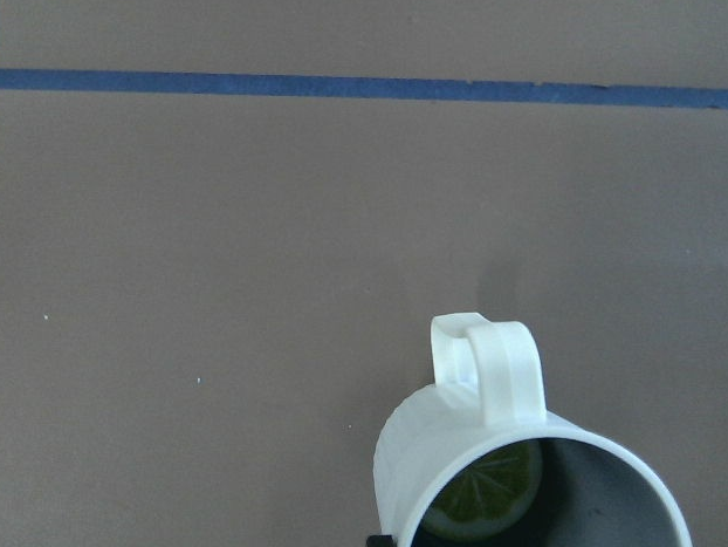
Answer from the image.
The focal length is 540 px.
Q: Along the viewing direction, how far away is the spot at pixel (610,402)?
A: 26.4 cm
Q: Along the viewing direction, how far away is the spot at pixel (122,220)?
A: 25.9 cm
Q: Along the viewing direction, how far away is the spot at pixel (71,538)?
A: 25.6 cm
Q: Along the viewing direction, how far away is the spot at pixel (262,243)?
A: 26.1 cm
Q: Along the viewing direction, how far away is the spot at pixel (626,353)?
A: 26.4 cm
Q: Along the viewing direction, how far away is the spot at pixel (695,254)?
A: 26.5 cm
